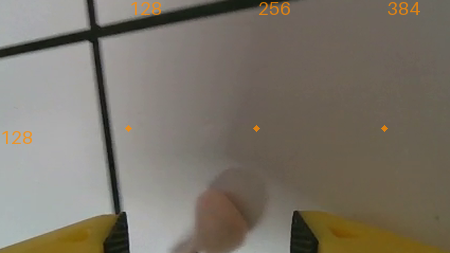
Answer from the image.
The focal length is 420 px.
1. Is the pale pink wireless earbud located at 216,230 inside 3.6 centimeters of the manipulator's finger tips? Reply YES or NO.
YES
